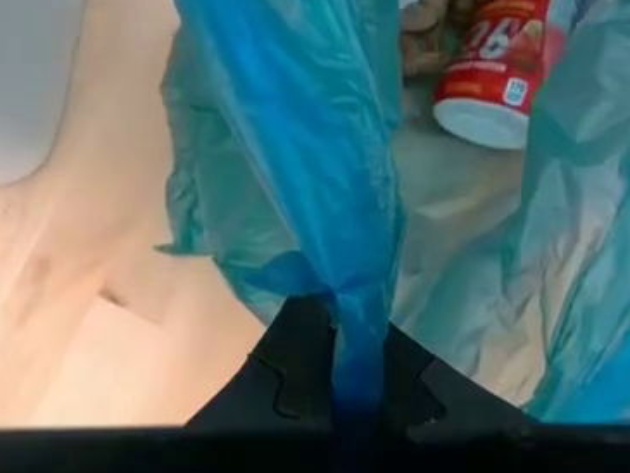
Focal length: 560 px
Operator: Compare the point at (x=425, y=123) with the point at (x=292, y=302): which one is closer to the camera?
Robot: point at (x=292, y=302)
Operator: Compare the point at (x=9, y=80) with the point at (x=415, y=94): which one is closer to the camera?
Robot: point at (x=9, y=80)
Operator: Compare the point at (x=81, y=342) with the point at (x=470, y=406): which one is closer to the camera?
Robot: point at (x=470, y=406)
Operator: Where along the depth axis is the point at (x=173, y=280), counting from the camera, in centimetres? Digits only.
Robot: 31.9
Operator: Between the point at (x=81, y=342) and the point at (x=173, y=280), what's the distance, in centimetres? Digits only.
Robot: 6.1
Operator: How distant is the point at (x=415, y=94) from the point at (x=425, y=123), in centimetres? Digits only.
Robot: 1.9
